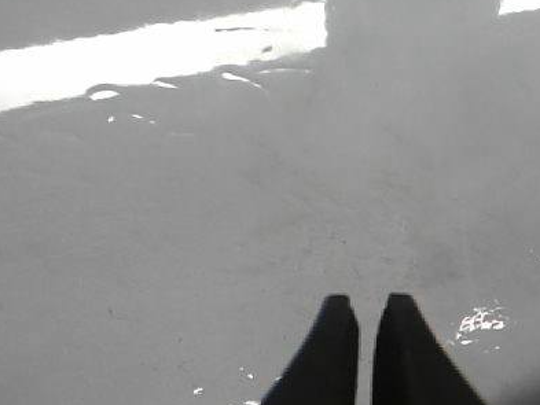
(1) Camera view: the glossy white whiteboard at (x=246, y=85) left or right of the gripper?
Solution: Left.
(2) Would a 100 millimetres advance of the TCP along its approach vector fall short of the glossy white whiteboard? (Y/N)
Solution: Y.
